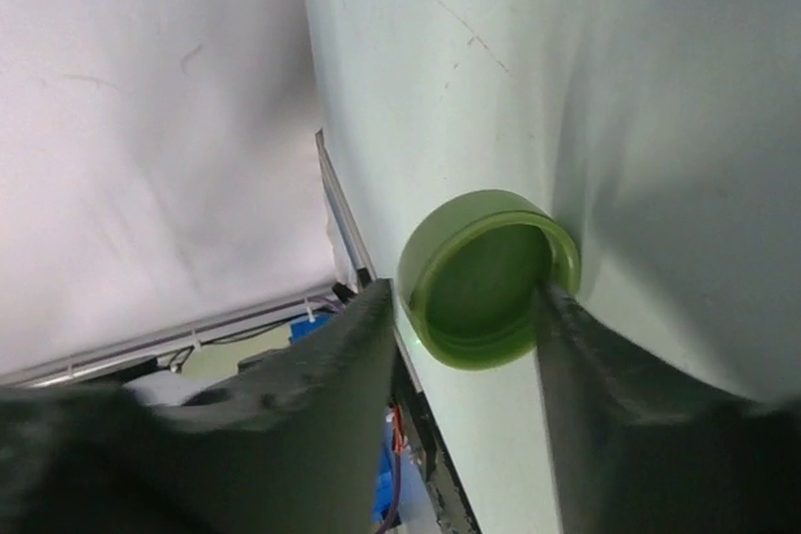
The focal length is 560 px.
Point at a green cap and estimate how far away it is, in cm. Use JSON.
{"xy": [489, 280], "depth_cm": 15.4}
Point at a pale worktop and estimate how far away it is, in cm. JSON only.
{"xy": [757, 103], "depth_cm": 9.2}
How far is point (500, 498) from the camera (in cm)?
29.9
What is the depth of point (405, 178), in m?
0.326
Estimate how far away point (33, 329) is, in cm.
71.3
